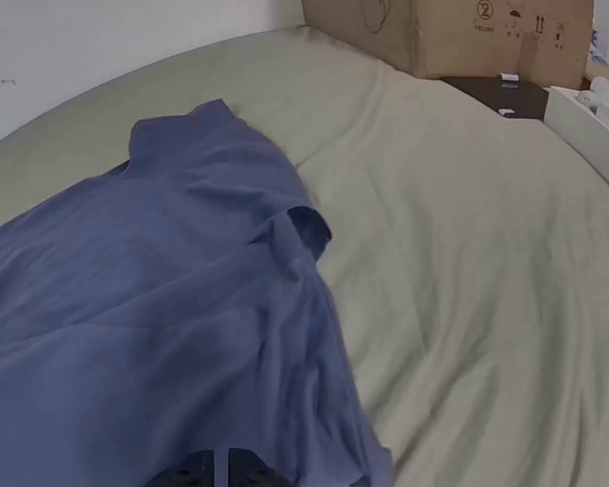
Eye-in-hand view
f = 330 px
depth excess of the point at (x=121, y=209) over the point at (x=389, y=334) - 4 inches.
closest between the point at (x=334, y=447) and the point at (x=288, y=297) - The point at (x=334, y=447).
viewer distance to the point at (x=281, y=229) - 10 inches.
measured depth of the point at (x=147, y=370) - 7 inches.
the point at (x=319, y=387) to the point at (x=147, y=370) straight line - 4 inches.
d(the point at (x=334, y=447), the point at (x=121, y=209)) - 12 inches.
